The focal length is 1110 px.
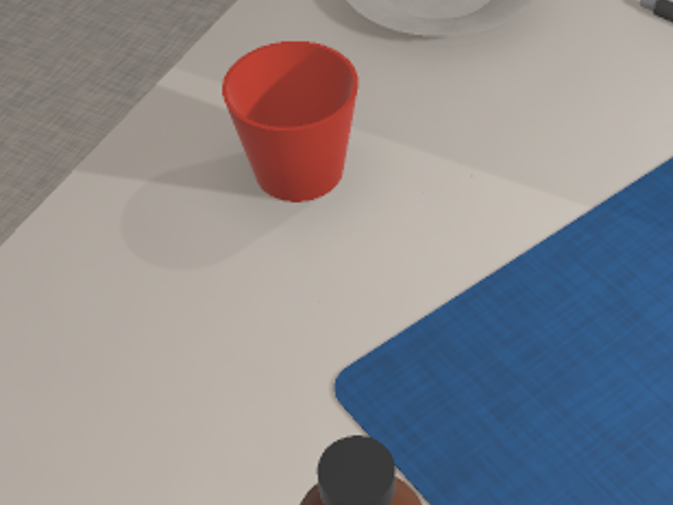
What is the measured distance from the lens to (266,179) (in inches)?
28.48

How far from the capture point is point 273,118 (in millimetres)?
754

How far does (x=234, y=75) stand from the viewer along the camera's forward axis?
0.710 metres

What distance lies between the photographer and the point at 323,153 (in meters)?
0.698

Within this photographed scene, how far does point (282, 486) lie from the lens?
59.9 cm

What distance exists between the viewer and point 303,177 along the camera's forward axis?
2.335 feet

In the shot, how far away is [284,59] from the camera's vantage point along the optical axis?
0.730m
